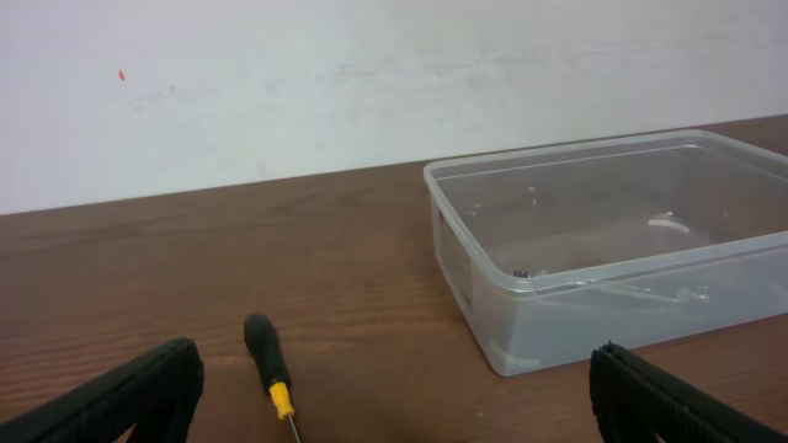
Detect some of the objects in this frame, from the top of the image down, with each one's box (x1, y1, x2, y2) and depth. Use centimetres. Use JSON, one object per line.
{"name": "clear plastic container", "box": [425, 130, 788, 375], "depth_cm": 40.0}
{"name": "black and yellow screwdriver", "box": [244, 314, 302, 443], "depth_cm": 32.0}

